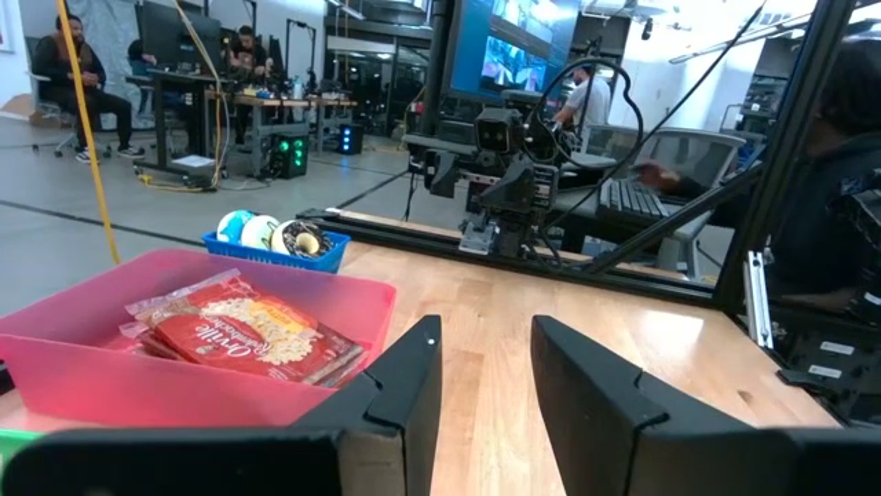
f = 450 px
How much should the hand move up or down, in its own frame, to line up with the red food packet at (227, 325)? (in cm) Go 13.2 cm down.
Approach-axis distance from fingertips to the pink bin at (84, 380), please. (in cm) The pink bin at (84, 380): 14.9 cm.
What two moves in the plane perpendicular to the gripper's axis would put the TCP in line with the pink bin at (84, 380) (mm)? Shift 249 mm left and 123 mm down.
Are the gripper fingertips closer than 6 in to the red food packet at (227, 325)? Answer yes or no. No.
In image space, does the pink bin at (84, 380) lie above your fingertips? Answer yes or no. No.
